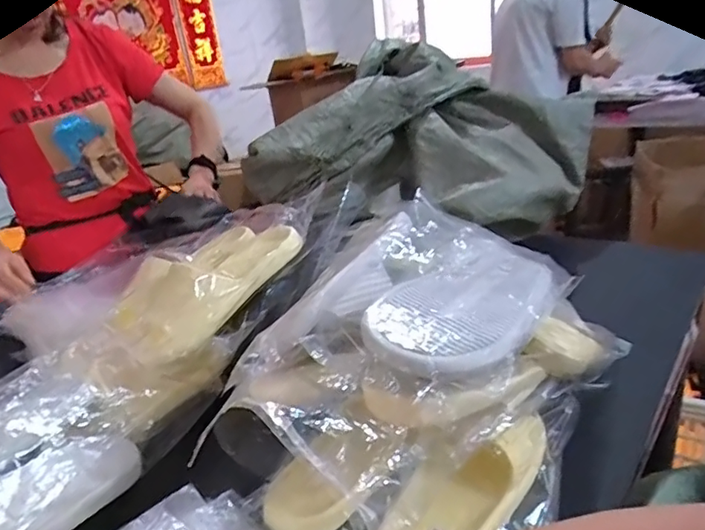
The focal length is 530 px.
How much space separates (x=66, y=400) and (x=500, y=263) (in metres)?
0.445

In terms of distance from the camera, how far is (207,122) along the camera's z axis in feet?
3.833

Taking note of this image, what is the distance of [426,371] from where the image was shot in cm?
36.9

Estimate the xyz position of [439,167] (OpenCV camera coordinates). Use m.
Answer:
(0.138, -0.154, 0.838)

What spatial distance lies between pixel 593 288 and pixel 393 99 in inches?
26.33

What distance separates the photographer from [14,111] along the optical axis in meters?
0.930

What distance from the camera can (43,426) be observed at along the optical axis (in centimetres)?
46.8

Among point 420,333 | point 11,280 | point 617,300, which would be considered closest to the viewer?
point 420,333

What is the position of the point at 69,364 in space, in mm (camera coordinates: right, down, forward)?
(-332, 116, 617)

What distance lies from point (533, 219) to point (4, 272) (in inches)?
34.20

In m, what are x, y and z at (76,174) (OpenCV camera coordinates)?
(-0.527, -0.173, 1.008)

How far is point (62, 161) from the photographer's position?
99.2 cm

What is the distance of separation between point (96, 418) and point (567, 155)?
0.910m

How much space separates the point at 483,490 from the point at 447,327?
16.5 cm

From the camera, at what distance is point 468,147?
2.786ft

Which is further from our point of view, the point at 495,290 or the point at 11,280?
the point at 11,280

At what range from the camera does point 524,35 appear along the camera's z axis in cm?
220.9

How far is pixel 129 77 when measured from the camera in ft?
3.600

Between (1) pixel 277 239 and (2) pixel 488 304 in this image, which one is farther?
(1) pixel 277 239

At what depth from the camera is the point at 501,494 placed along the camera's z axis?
1.513 ft

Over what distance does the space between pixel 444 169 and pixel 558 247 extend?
40.6 cm

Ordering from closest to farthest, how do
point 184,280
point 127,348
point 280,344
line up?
point 280,344, point 127,348, point 184,280

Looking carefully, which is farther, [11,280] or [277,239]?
[11,280]
